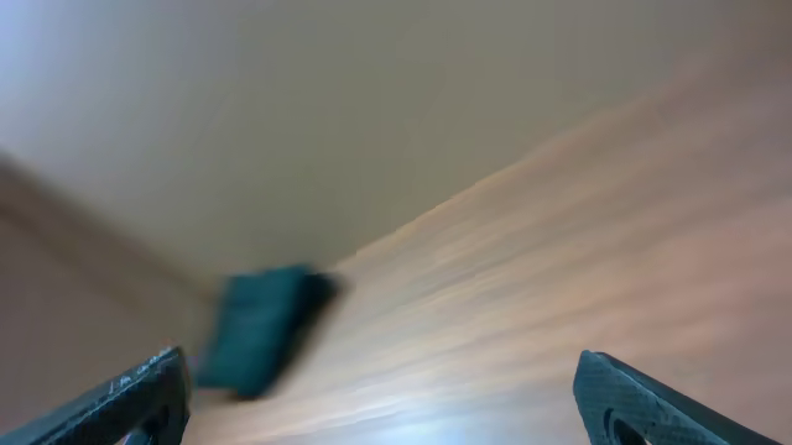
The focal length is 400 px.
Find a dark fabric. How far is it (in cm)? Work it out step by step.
Pixel: (274, 303)
Opposite edges: (216, 387), (295, 266)
Span in pixels = √((295 - 216)² + (387 - 266)²) = 145 px
Real span ≈ 22.5 cm
Distance from the camera = focal length · real span / span in pixels = 400 · 22.5 / 145 = 62.1 cm
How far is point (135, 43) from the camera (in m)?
0.632
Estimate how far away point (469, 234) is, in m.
0.535
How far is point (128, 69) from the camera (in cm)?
66.6
